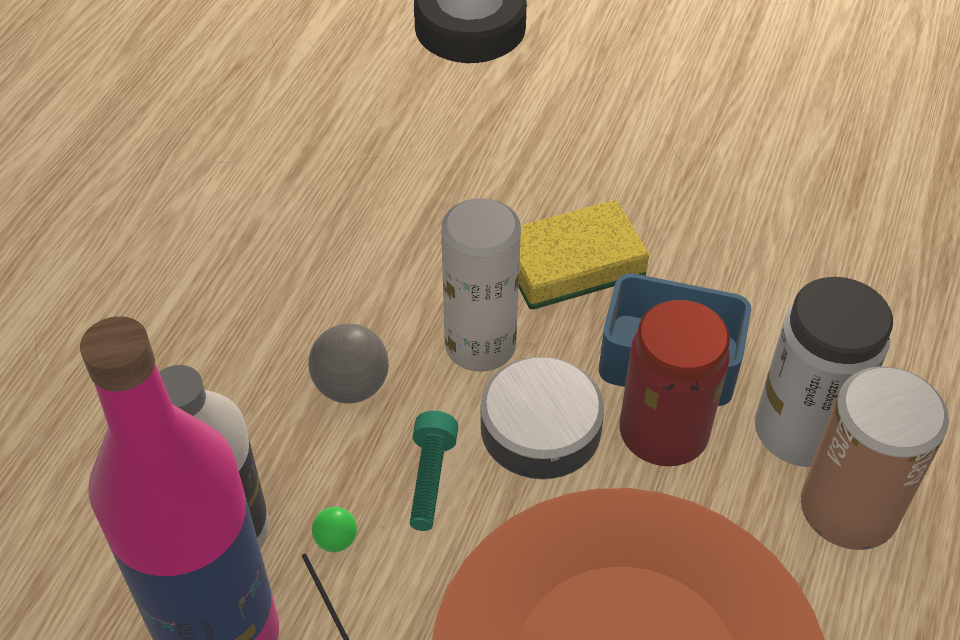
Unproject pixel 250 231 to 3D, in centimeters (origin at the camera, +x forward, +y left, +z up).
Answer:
(102.5, 18.4, 7.1)

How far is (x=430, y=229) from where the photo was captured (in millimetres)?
1026

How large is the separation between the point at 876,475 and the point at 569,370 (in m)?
0.223

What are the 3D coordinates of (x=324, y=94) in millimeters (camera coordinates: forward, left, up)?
(1127, 137, 198)

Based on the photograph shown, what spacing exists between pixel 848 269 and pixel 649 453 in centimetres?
25.1

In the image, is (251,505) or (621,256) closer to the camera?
(251,505)

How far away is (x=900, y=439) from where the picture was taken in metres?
0.757

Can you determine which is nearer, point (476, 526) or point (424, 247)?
point (476, 526)

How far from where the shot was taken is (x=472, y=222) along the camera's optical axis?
849 mm

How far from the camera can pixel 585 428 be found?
86.5cm

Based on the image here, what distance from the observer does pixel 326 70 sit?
45.14 inches

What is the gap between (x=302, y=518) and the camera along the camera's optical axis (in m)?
0.862

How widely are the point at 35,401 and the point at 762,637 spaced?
1.737 feet

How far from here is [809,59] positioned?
1.157m

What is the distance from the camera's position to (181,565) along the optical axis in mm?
663

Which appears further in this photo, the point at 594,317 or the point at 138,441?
the point at 594,317

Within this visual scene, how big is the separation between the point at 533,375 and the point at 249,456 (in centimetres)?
21.4

